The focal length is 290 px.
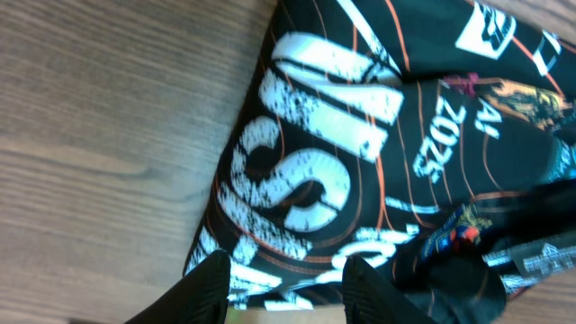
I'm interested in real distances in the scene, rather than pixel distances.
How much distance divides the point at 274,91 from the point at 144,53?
7.0 cm

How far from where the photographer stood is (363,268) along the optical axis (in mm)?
79

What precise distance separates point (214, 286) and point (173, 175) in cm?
11.5

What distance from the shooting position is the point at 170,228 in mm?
202

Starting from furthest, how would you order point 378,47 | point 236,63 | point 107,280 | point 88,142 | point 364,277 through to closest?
point 107,280 → point 88,142 → point 236,63 → point 378,47 → point 364,277

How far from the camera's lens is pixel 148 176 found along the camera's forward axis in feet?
0.59

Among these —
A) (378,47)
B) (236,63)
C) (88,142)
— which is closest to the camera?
(378,47)

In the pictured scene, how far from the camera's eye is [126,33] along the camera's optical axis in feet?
0.44

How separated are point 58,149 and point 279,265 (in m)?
0.14

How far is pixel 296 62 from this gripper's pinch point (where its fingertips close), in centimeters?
7.9

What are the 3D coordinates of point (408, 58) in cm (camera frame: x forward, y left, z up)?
(12.5, -5.1, 4.5)

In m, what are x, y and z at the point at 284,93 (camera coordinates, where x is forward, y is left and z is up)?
(0.122, 0.002, 0.029)

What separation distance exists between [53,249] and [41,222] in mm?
28

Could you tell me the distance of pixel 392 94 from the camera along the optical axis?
0.12m

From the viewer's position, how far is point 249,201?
5.29 inches

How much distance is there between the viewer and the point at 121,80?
0.15 metres

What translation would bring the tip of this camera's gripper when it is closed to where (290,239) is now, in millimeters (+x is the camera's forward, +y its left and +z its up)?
(40, -1, -2)

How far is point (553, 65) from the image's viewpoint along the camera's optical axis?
130mm

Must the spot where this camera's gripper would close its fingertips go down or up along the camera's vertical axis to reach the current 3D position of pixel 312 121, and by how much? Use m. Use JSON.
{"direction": "up", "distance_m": 0.051}

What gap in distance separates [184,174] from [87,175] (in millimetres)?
61

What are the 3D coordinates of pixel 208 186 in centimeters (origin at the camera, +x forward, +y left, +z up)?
(18.3, 5.0, -1.5)

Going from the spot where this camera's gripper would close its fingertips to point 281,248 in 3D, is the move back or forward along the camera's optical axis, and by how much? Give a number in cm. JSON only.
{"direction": "forward", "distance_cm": 4.2}

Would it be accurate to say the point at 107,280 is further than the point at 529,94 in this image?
Yes

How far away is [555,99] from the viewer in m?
0.14

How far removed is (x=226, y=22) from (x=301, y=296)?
0.493ft

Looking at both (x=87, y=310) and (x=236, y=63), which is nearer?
(x=236, y=63)

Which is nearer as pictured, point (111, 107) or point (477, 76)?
point (477, 76)
